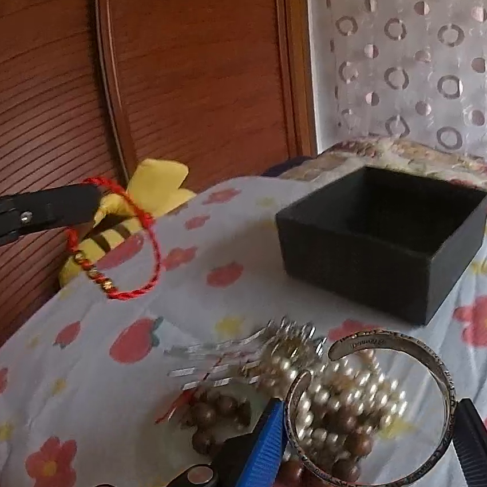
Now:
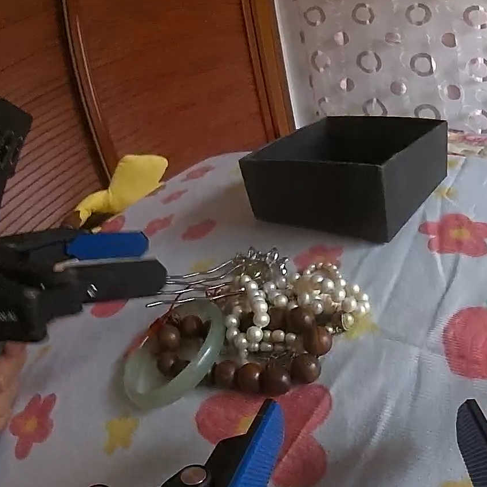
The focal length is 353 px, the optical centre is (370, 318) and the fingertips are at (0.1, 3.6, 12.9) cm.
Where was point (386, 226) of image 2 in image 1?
[426, 312]
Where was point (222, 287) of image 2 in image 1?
[258, 367]
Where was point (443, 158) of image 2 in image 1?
[484, 231]
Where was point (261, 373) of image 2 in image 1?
[303, 470]
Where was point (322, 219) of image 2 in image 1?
[359, 292]
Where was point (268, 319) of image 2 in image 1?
[311, 418]
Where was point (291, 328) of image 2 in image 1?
[333, 428]
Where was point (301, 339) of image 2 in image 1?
[343, 440]
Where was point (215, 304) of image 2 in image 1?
[251, 386]
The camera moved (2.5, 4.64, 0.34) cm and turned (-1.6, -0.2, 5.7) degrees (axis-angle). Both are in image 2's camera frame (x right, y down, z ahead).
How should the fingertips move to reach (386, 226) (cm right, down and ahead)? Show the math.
Same point in image 1: (426, 312)
Lens distortion: small
Corrected for the turn = (426, 312) rotated by (1.6, 0.2, -5.7) degrees = (426, 297)
Disparity in y = 297 - 226 = 71 px
Pixels from centre = 297 - 318 = -21 px
Depth = (focal length · move down - pixels from centre · move ahead) / disparity = (353 · 4.64 - (-21) · 0.34) / 71 = (1637.92 - (-7.14)) / 71 = 1645.06 / 71 = 23.2 cm
Right of the camera ≈ 1.1 cm
Down from the camera ≈ -6.2 cm
From the fingertips = (right, down, depth) - fingertips = (1.1, -6.2, 23.2) - (0.1, 3.6, 12.9) = (1.0, -9.8, 10.3) cm
Between the fingers? no
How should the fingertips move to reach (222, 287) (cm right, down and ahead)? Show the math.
Same point in image 1: (258, 367)
Lens distortion: noticeable, but triangulation still works here
Corrected for the turn = (258, 367) rotated by (1.6, 0.2, -5.7) degrees = (265, 368)
Disparity in y = 368 - 287 = 81 px
Pixels from centre = 368 - 318 = 50 px
Depth = (focal length · move down - pixels from centre · move ahead) / disparity = (353 · 4.64 - 50 · 0.34) / 81 = (1637.92 - 17) / 81 = 1620.92 / 81 = 20.0 cm
Right of the camera ≈ -9.0 cm
Down from the camera ≈ -1.9 cm
From the fingertips = (right, down, depth) - fingertips = (-9.0, -1.9, 20.0) - (0.1, 3.6, 12.9) = (-9.1, -5.5, 7.1) cm
Between the fingers? no
